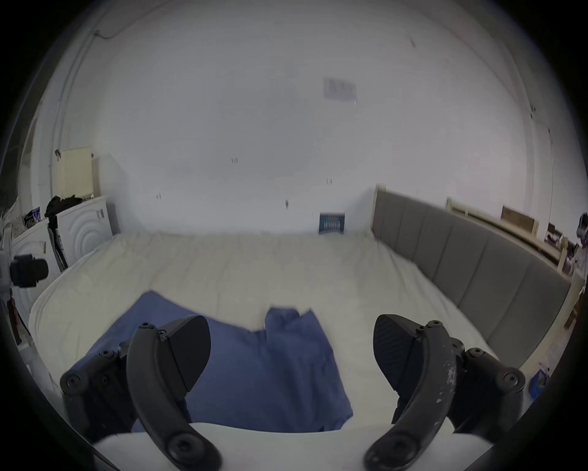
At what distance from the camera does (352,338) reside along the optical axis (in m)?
0.39

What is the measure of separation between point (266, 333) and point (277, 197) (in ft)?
2.88

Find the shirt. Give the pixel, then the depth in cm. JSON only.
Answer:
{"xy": [260, 369], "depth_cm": 30.7}

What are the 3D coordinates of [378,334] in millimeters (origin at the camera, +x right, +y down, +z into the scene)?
(54, 63, 92)

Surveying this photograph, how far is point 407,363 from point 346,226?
1.20 m

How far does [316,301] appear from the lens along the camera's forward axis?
0.52 m

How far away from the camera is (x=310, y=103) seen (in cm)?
90.3

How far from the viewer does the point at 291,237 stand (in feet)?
3.42

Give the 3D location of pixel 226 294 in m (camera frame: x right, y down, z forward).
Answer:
(-0.225, 0.194, 0.528)

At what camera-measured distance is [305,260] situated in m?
0.77

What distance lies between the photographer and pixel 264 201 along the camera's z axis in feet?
3.67

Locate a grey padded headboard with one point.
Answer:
[461, 265]

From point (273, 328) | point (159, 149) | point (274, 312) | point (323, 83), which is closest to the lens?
point (273, 328)

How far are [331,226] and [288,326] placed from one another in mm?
889

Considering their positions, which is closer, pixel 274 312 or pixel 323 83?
pixel 274 312

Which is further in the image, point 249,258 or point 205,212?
point 205,212

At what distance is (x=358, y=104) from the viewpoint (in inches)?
35.73

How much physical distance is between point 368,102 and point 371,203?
73.3 centimetres

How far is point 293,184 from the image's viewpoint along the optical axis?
109.1 centimetres
